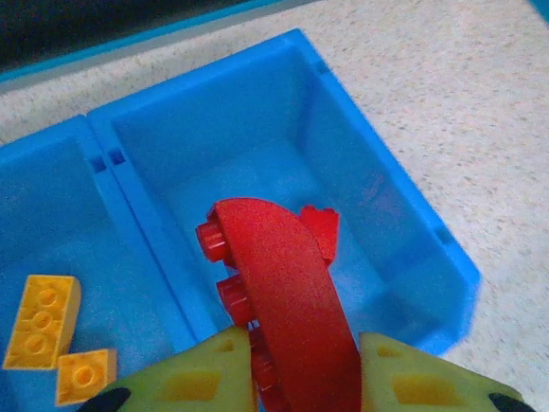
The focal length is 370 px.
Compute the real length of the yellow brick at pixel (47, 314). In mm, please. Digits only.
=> 64
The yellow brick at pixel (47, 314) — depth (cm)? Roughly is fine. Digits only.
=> 26
